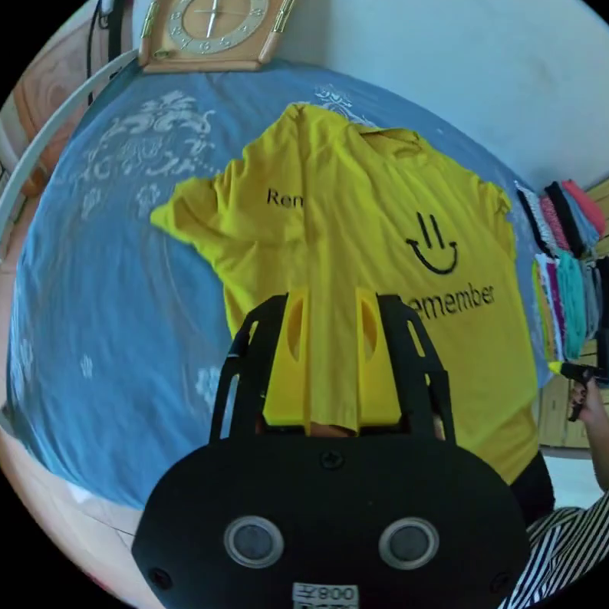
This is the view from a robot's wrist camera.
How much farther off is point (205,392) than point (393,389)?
199 mm
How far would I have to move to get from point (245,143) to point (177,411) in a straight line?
487 mm
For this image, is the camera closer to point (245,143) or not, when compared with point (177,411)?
No
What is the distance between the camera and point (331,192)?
358 mm
